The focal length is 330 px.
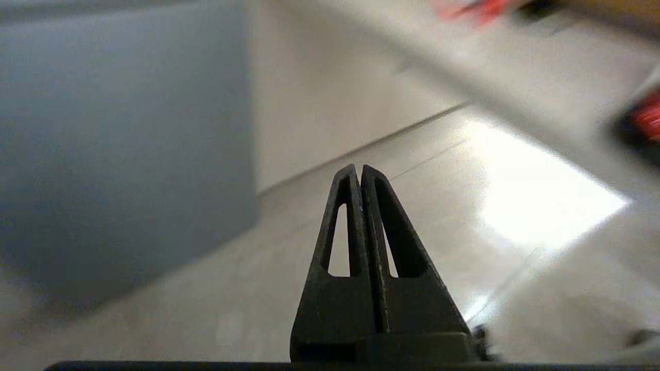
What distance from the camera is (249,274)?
110.3cm

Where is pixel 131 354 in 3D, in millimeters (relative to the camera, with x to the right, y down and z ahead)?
(-558, 467, 917)

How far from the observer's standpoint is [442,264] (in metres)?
1.194

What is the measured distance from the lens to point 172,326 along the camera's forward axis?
98.0 cm

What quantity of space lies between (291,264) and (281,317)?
0.595ft

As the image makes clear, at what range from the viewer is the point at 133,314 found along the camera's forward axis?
0.992 m

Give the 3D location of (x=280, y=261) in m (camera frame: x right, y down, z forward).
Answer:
(-0.177, 0.257, 1.142)

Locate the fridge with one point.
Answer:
(124, 144)

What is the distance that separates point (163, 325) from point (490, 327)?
39.91 inches

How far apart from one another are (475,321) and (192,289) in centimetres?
91.9

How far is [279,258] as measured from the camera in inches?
45.29

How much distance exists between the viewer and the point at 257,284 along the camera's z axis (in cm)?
108.4

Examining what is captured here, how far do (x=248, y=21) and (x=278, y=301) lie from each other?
79.7 centimetres

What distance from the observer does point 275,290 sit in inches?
42.35

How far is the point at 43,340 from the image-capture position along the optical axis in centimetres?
92.3
